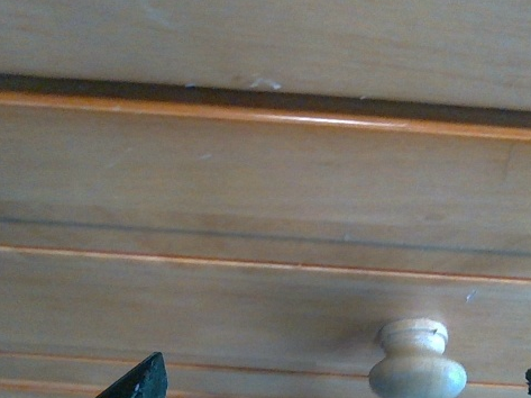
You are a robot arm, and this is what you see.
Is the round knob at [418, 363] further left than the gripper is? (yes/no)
No.
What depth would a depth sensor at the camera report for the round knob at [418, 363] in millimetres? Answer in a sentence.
It's about 110 millimeters away.
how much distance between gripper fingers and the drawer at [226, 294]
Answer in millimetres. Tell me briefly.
About 32 millimeters straight-line.
